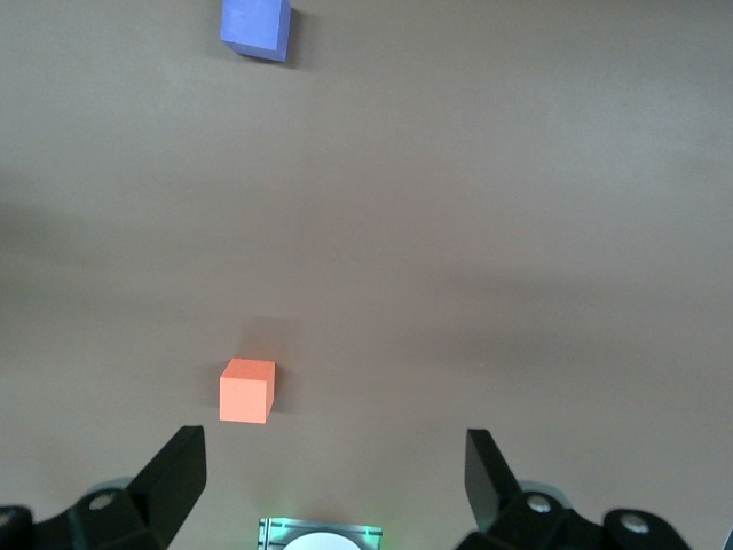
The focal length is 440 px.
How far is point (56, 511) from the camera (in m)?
0.679
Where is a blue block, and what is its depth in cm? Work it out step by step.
Position in the image: (255, 25)
Endpoints: (221, 30), (289, 30)
Size in the image = 289 − 221 = 68 px
Actual size ≈ 7.2 cm
Depth = focal length × actual size ÷ size in the image = 440 × 7.2 ÷ 68 = 46.6 cm
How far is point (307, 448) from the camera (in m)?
0.663
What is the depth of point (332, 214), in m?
0.574
